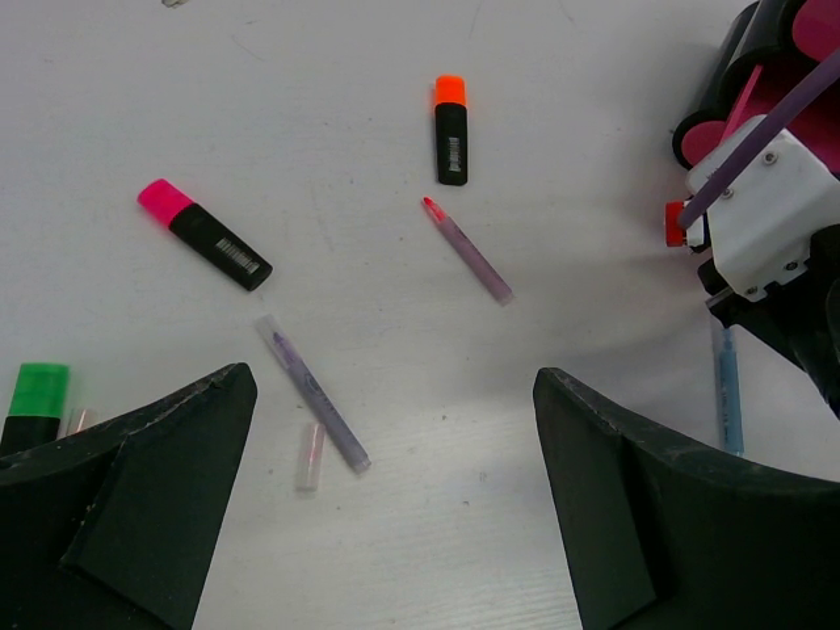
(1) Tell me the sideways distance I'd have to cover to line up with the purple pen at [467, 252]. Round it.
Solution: right by 5 cm
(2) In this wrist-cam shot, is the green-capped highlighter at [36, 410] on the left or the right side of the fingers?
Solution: left
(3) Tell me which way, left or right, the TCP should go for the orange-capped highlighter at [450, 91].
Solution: right
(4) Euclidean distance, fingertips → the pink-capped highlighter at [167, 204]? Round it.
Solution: approximately 28 cm
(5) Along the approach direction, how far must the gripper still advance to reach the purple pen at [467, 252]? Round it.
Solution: approximately 20 cm
